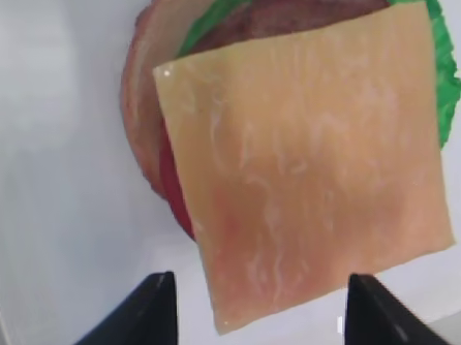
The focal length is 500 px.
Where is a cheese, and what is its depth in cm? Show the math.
Pixel: (303, 133)
Endpoints: (185, 199), (437, 136)
Apparent span = √((437 - 185)² + (199 - 136)²) = 260 px
Real span ≈ 8.5 cm
Depth = focal length · real span / apparent span = 500 · 8.5 / 260 = 16.3 cm
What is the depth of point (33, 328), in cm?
18.9
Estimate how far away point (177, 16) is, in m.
0.163
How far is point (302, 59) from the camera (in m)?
0.145
